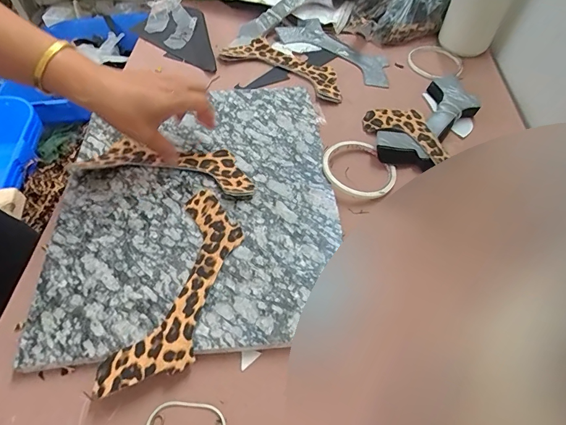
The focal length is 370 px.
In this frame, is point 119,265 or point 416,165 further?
point 416,165

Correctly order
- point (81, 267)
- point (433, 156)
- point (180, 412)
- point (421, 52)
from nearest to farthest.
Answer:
point (180, 412) < point (81, 267) < point (433, 156) < point (421, 52)

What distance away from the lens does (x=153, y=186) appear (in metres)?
0.422

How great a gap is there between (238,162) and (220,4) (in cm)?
39.7

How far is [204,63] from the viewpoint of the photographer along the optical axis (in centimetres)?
57.8

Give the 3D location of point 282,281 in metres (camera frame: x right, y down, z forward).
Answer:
(0.000, 0.067, 0.357)

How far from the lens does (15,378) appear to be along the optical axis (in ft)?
1.042

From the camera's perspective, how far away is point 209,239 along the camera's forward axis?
0.377 metres

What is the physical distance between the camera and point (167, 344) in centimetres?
31.3

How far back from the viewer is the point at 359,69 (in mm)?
588

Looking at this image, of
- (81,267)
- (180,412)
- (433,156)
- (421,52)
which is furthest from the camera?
(421,52)

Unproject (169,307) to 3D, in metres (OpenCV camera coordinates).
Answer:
(-0.105, 0.088, 0.340)

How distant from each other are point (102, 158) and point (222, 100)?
17.5cm

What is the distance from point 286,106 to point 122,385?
1.238 ft

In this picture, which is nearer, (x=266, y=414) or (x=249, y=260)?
(x=266, y=414)

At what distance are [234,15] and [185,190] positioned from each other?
39.9cm

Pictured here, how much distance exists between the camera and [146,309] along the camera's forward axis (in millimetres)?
339

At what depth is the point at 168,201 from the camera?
41.0 cm

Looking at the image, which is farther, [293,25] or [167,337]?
[293,25]

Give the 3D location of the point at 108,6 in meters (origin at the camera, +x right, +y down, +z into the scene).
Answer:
(-0.865, -1.021, 1.814)

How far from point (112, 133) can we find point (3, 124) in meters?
1.079

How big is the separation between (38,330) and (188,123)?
0.285m

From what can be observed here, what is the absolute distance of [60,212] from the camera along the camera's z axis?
15.71 inches
